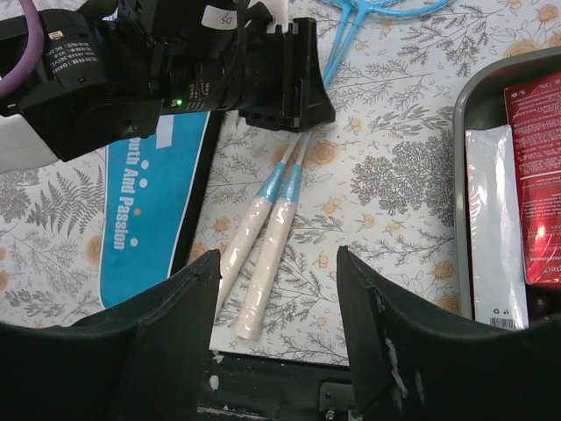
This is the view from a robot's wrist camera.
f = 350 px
**Question:** What distance is the blue cover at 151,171 from the robot's fingertips, in cm? Digits only.
**Answer:** 34.6

**Question:** What distance is the white racket handle at 252,315 from the robot's fingertips, in cm? Digits only.
**Answer:** 25.8

**Question:** What distance is the grey tray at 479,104 from the robot's fingertips, in cm? Digits only.
**Answer:** 32.5

